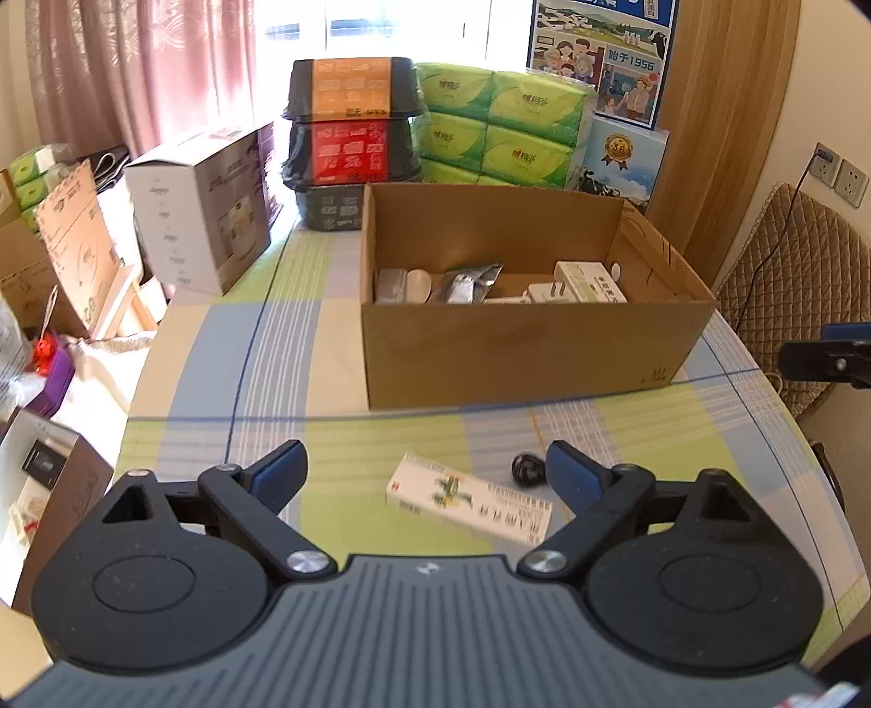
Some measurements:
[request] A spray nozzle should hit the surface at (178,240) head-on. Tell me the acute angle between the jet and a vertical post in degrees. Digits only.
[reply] 89
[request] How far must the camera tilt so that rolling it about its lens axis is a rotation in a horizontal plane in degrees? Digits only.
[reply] 43
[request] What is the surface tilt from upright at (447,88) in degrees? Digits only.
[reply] 1
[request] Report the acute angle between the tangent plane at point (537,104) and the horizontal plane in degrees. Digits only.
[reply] 89
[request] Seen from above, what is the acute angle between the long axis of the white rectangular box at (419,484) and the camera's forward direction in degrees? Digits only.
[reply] 74
